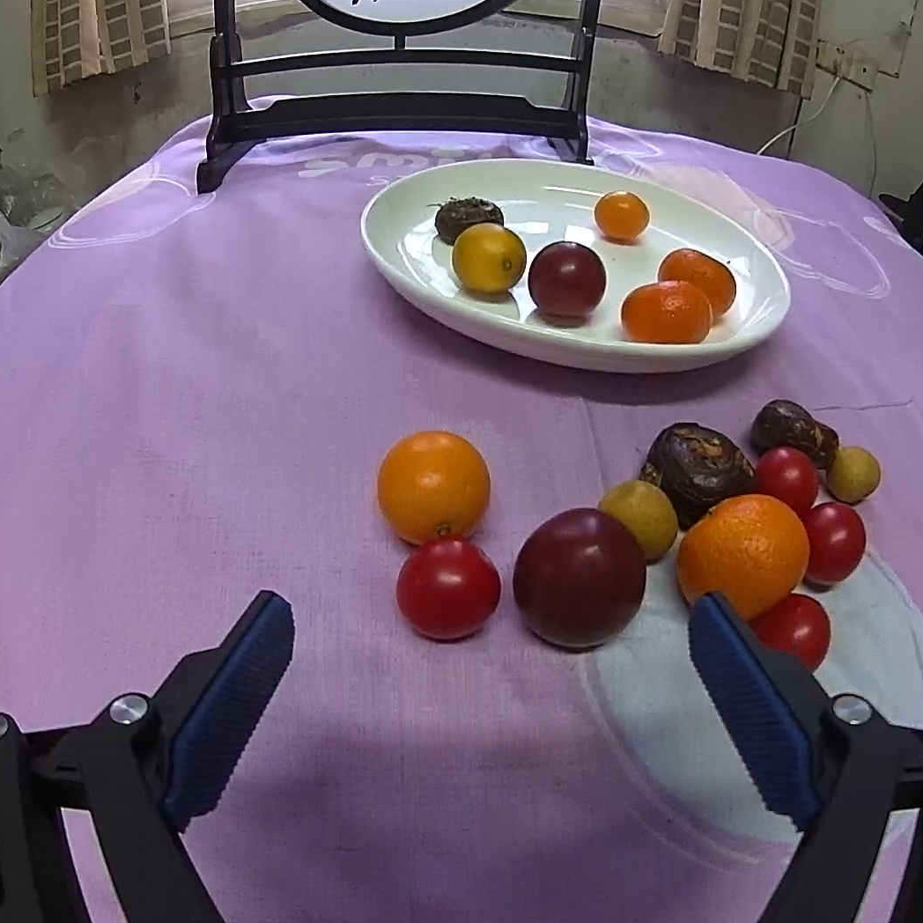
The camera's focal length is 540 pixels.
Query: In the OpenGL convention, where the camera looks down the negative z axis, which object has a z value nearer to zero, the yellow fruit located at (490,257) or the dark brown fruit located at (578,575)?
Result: The dark brown fruit
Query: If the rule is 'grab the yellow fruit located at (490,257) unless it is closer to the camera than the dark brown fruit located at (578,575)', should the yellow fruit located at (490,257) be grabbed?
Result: Yes
